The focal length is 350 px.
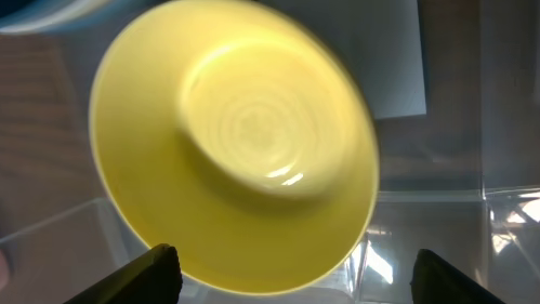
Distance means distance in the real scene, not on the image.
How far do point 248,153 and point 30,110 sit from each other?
0.579 ft

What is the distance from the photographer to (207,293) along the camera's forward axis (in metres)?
0.25

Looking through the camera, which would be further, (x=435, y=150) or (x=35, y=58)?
(x=35, y=58)

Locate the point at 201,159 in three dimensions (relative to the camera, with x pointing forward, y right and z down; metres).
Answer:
(0.177, -0.034, 0.004)

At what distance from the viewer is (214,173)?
0.584 ft

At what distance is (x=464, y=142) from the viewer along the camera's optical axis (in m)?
0.16

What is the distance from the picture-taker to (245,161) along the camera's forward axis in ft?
0.58

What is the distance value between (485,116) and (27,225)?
1.108 ft

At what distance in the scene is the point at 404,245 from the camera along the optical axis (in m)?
0.18

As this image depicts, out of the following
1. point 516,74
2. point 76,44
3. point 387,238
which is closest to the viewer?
point 516,74

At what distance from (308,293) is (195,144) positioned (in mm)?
119

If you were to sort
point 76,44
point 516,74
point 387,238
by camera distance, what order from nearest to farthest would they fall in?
point 516,74
point 387,238
point 76,44

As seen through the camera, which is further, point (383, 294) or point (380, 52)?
point (383, 294)

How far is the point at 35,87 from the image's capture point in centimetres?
24.3

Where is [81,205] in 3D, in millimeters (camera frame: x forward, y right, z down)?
(265, -138, 39)

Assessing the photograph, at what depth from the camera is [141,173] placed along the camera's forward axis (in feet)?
0.54

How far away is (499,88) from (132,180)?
0.17 meters

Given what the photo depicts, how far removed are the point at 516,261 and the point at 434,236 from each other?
0.04 metres

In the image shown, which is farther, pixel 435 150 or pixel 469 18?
pixel 435 150

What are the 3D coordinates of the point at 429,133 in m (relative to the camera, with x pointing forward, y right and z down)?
(0.162, 0.076, -0.009)

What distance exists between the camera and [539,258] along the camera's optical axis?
0.16 meters

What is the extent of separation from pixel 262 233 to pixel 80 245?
7.35 inches

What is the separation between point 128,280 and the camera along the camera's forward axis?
0.08 meters
